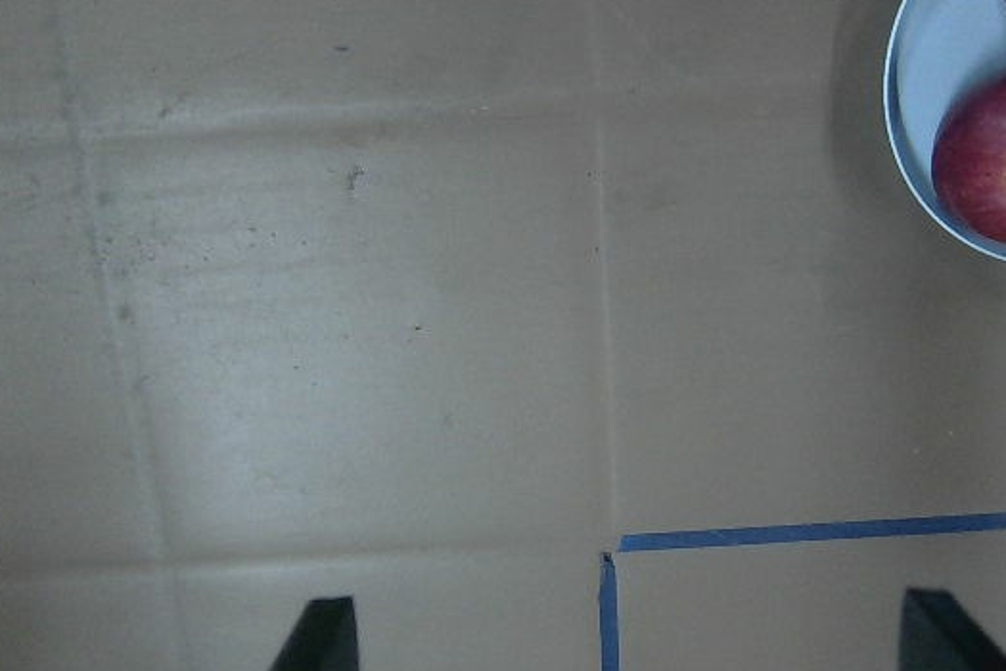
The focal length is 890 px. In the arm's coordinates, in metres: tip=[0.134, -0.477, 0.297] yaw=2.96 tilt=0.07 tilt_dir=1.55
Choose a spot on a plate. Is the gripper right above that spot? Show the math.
Plate: pixel (957, 35)
Spot straight below the gripper: (578, 310)
Gap right in the picture ≈ 0.181 m
Gap up in the picture ≈ 0.130 m
Picture right, in the arm's axes = (cos(yaw), sin(yaw)) = (cos(2.96), sin(2.96)) = (-0.984, 0.181)
Picture up, in the arm's axes = (-sin(yaw), cos(yaw)) = (-0.181, -0.984)
Move = gap right × picture right + gap up × picture up = 0.181 × (-0.984, 0.181) + 0.130 × (-0.181, -0.984) = (-0.202, -0.095) m
New position = tip + move = (0.134, -0.477) + (-0.202, -0.095) = (-0.068, -0.572) m
Distance to move = √((-0.202)² + (-0.095)²) = 0.223 m
Lined up (within 0.02 m)? 0.223 ≥ 0.02, so no
